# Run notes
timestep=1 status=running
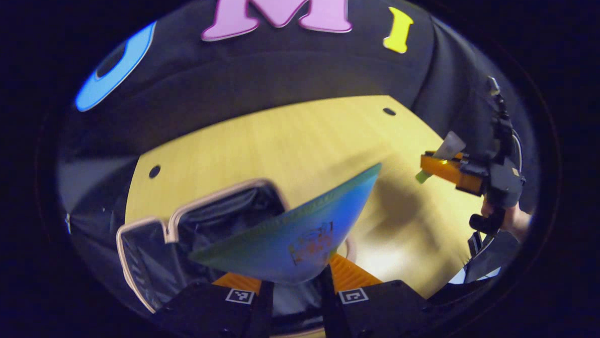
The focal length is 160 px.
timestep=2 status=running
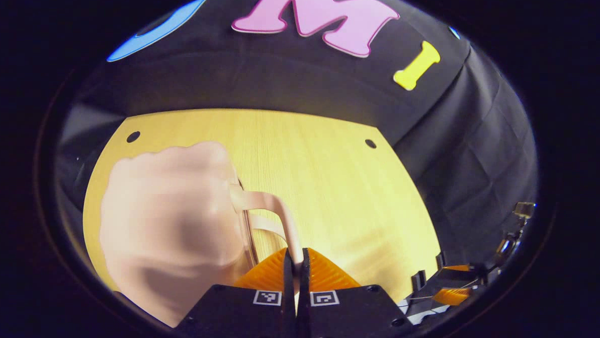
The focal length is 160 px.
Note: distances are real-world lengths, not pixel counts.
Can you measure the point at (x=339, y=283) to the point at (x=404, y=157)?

Looks like 79.7 cm.

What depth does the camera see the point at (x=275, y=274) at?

8.6 cm or so.

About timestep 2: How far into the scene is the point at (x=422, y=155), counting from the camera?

About 61.9 cm from the camera.

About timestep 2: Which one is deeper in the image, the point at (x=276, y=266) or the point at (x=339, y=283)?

Farther: the point at (x=276, y=266)

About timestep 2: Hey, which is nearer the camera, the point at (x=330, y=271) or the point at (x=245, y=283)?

That's the point at (x=245, y=283).

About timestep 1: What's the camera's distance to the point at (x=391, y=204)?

Looks like 30.0 cm.

